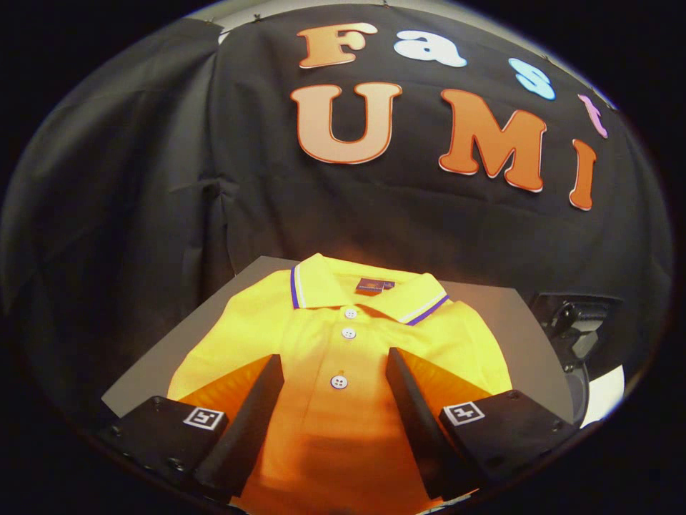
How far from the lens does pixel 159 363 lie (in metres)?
0.165

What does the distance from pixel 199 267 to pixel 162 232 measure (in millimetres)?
202

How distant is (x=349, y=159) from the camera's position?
634 mm

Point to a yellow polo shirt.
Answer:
(336, 342)

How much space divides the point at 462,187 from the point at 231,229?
773 millimetres

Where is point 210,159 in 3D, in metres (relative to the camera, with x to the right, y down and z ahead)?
(-0.425, -0.366, 0.590)

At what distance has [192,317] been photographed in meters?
0.246

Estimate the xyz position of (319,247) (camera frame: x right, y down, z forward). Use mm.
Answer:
(-80, -41, 793)

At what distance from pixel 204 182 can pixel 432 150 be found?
0.707 m

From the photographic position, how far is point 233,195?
67.5 cm

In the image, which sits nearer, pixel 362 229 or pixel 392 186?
pixel 392 186

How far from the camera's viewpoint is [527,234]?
1.982ft

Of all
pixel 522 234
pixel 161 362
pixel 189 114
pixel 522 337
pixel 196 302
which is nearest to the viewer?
pixel 161 362

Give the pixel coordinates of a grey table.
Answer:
(508,322)

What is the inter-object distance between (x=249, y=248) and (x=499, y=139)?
3.103 ft

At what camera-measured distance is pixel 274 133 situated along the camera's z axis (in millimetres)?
623

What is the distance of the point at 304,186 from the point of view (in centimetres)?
69.8

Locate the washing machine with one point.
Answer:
(587,357)

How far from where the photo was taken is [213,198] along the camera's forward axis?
65.1cm

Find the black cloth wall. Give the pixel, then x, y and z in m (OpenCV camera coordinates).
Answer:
[158,214], at (-0.541, -0.148, 0.502)
